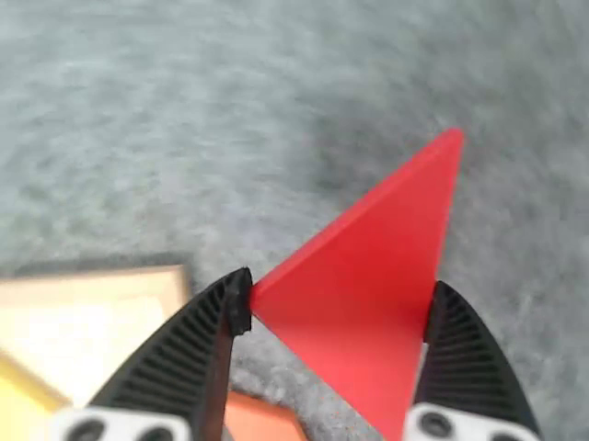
The distance between the lens and the surface at (179, 358) is 89 mm.
The vector from the surface at (75, 402) to the surface at (426, 427) has a length of 171 mm.
The surface at (502, 56) and the surface at (426, 427) differ in depth, and the closer of them is the surface at (426, 427).
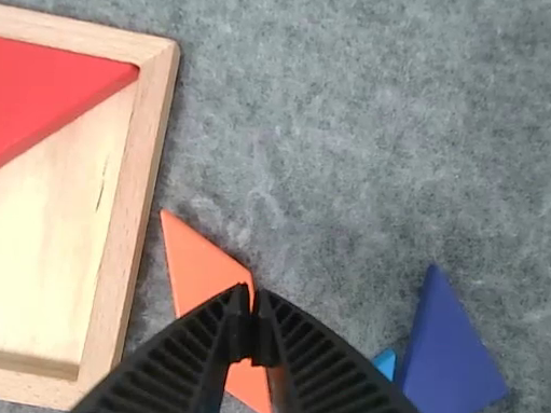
The distance between the lens and the surface at (194, 390) is 91 mm.
The vector from the surface at (91, 363) to the surface at (276, 45) has a length of 121 mm.
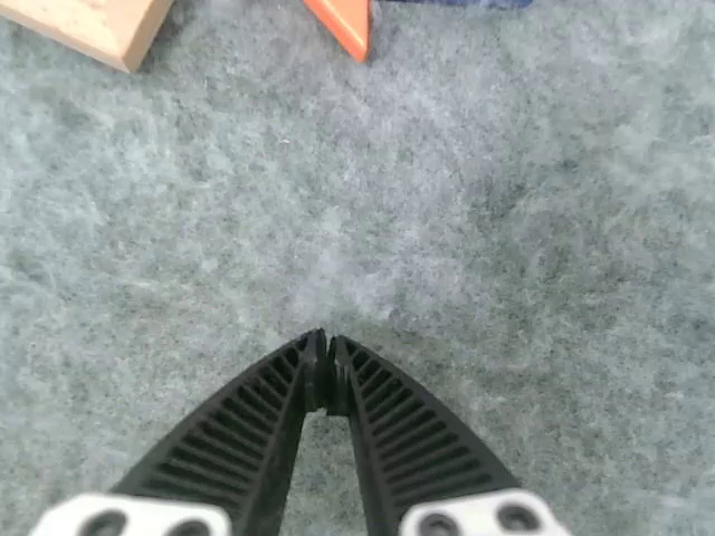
The distance between the lens and the surface at (693, 477) is 144 mm.
The vector from the surface at (693, 477) to the surface at (667, 457) has a length of 10 mm.
